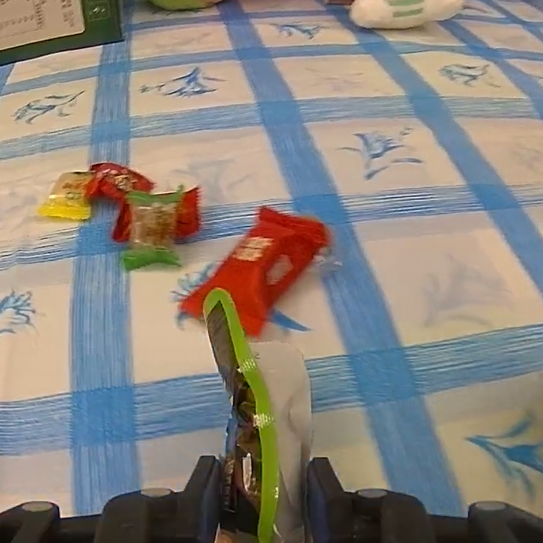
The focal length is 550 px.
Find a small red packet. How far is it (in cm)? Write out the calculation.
Position in the image: (279, 246)
Edge pixels: (232, 251), (284, 291)
Size in pixels = sqrt((284 - 232)^2 + (291 - 251)^2) = 66 px
Real size: about 3.0 cm
Distance = focal length * real size / size in pixels = 550 * 3.0 / 66 = 25.0 cm
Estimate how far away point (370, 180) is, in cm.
31.6
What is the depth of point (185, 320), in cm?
24.9
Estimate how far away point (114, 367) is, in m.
0.23
